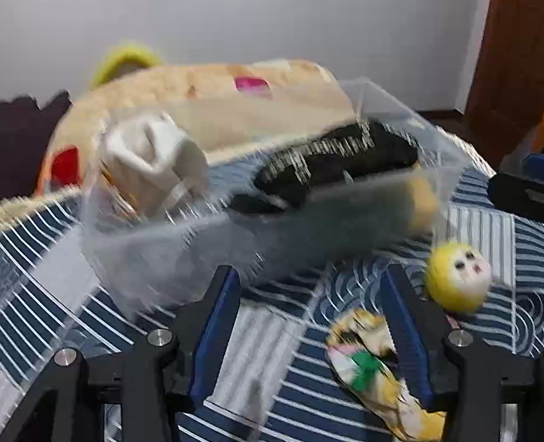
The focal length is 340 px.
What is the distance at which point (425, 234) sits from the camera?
9.90 inches

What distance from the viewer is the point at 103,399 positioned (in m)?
0.071

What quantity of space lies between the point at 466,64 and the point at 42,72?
2540mm

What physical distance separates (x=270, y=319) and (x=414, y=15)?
197.7cm

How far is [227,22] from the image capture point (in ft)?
4.294

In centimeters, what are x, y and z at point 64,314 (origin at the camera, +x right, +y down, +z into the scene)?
(-15.3, 7.1, 20.6)

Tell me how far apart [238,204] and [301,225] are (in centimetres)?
4.5

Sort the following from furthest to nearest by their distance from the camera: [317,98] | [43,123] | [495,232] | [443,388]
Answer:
[43,123]
[317,98]
[495,232]
[443,388]

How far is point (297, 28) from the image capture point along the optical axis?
142.1cm

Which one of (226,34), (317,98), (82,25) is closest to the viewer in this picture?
(317,98)

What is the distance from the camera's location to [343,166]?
6.90 inches

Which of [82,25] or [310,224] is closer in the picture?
[310,224]

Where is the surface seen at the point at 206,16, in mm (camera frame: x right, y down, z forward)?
(-310, -878, 1258)

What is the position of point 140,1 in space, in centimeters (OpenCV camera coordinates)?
(-58.5, -89.0, 111.7)

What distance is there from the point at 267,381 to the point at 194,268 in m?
0.078

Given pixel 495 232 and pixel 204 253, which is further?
pixel 495 232

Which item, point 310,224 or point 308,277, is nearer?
point 310,224

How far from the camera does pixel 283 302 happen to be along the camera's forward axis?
0.704 feet

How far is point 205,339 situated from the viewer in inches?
3.28

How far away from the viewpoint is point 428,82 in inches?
74.08

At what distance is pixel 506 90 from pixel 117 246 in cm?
228.0

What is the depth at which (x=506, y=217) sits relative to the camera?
0.241m

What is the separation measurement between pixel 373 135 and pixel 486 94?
224.9cm
